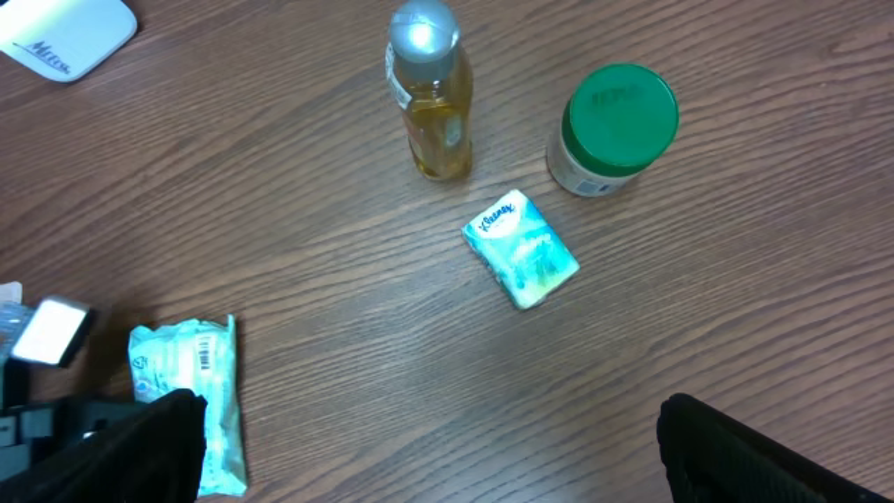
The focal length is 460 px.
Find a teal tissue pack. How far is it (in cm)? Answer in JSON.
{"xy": [513, 239], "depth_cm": 32.1}
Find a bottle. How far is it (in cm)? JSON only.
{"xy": [426, 60], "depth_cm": 20.3}
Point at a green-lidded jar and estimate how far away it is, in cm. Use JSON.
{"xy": [616, 133], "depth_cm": 26.9}
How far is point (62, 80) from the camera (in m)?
0.372
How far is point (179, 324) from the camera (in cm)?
34.2
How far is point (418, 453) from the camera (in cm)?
33.5
